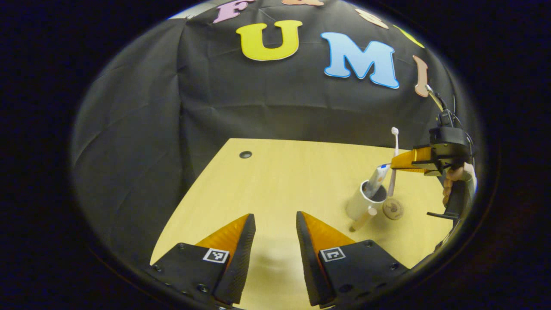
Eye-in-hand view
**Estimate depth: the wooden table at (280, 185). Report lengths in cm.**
44.1

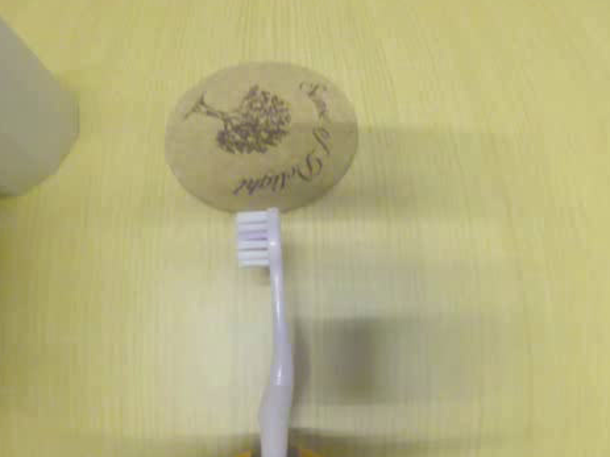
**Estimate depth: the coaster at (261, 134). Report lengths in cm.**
21.4

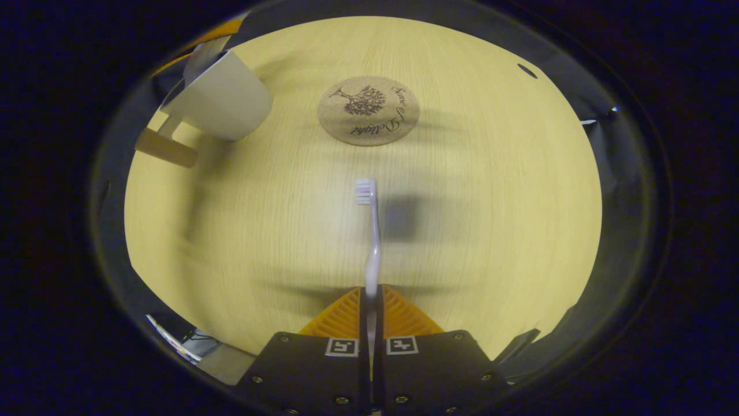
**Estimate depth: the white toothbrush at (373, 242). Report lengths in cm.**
14.9

